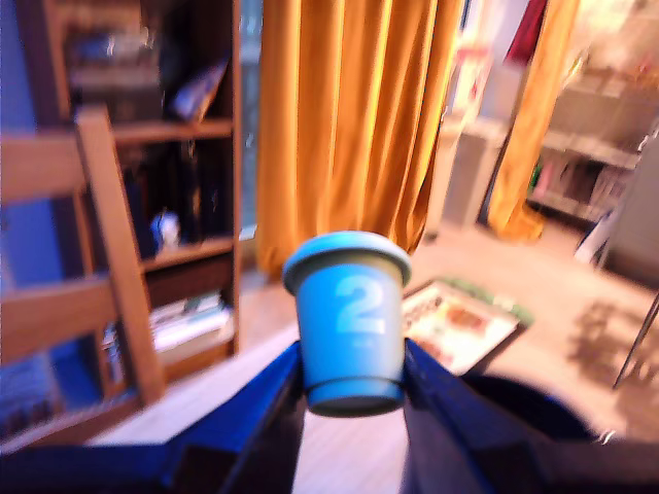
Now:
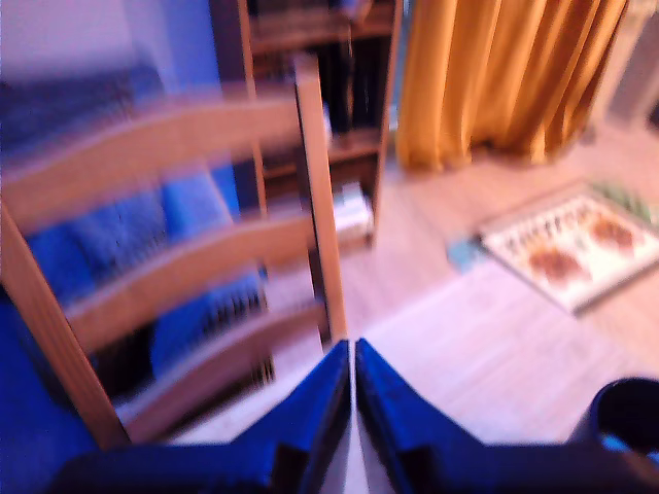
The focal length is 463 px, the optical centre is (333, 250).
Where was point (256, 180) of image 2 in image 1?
hidden
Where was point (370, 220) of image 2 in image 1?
[229, 325]
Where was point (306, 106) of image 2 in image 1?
[90, 147]
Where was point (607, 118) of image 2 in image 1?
[441, 223]
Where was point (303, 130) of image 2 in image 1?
[88, 175]
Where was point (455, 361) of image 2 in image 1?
hidden
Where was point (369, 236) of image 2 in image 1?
[230, 343]
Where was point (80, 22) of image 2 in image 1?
out of view
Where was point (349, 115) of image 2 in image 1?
[196, 215]
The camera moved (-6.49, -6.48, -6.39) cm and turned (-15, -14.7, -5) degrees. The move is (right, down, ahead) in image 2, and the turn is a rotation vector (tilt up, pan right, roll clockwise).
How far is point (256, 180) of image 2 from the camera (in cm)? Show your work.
Match in image 1: hidden, so can't triangulate
Depth by eye ≈ 122.7 cm
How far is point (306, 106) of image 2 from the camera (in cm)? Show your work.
Match in image 1: (90, 147)
Lens distortion: small
Corrected for the turn = (90, 147) rotated by (15, 14.7, 5) degrees = (225, 9)
Disparity in y = 9 - 106 = -97 px
Pixels from centre = 9 - 250 = -241 px
Depth = (focal length × move down - pixels from centre × move ahead) / disparity = (463 × (-6.48) - (-241) × (-6.39)) / (-97) = (-3000.24 - 1539.99) / (-97) = -4540.23 / (-97) = 46.8 cm
